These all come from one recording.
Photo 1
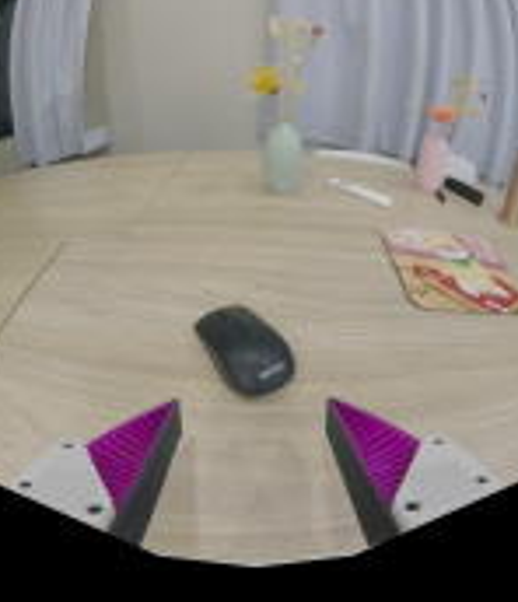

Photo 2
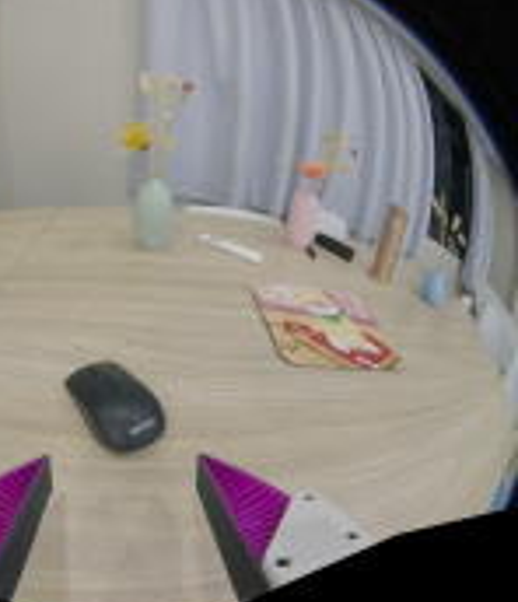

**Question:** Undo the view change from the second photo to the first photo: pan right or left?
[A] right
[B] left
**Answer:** [A]

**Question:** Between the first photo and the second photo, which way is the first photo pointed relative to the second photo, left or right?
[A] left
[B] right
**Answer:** [A]

